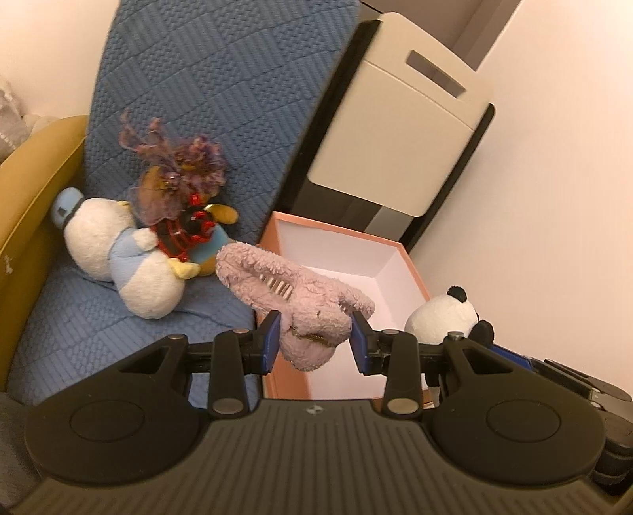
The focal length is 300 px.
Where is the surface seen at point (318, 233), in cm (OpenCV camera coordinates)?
(0.6, -3.2, 57.7)

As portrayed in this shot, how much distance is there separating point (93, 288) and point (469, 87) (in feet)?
2.469

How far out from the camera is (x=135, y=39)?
295 millimetres

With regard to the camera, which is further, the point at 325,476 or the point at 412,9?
the point at 412,9

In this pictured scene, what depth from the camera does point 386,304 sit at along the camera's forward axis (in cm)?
64.2

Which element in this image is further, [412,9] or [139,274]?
[412,9]

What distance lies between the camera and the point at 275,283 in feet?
0.508

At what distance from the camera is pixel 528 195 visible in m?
0.462

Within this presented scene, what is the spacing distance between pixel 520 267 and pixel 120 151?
75.0 cm

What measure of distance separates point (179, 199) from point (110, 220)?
11.0 centimetres

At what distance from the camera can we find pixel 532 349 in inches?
15.60

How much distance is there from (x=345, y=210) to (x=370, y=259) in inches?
14.25

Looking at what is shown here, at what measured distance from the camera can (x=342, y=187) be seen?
54.9cm

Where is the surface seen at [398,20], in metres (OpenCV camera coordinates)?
(0.136, -0.375, 0.360)

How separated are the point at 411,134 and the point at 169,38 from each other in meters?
0.447

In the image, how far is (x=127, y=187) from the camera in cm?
45.1

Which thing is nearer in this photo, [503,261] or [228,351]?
[228,351]

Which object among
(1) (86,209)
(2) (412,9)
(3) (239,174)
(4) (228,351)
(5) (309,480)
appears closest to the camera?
(5) (309,480)

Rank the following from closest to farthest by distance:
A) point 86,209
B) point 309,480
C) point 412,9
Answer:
point 309,480 < point 86,209 < point 412,9

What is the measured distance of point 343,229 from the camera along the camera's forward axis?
1.929 ft

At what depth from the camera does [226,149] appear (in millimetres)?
446

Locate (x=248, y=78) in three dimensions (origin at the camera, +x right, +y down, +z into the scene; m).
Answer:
(-0.101, -0.256, 0.382)

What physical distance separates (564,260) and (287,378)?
49.0 centimetres
